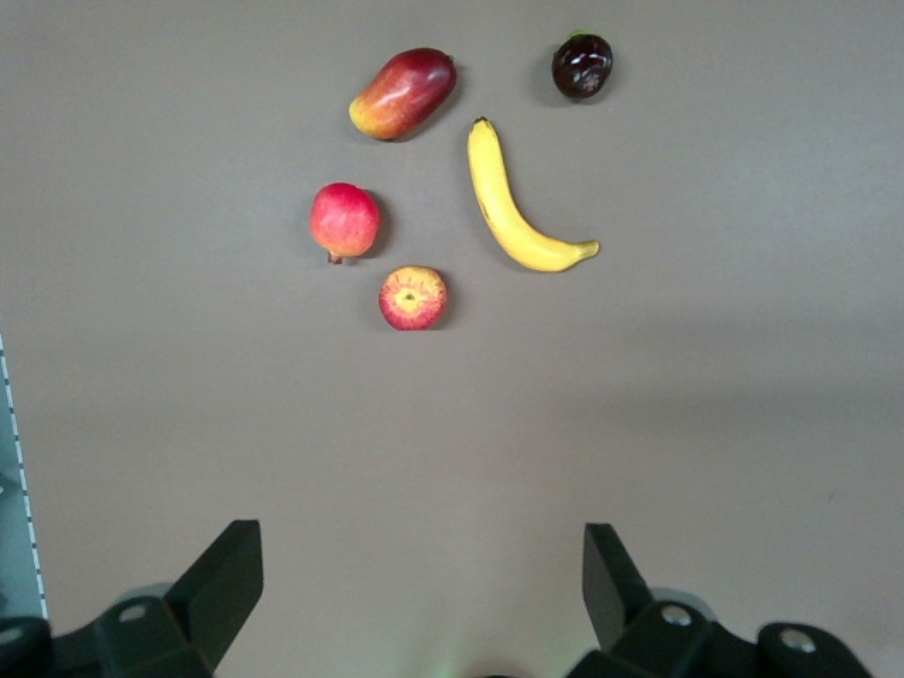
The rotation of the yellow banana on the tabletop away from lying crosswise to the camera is 46°.
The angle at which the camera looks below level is 79°.
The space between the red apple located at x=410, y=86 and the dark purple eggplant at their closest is 9.8 cm.
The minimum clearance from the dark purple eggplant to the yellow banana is 7.3 cm.
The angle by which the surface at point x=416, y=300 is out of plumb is 82°.
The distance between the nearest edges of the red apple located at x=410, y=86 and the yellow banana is 4.0 cm.
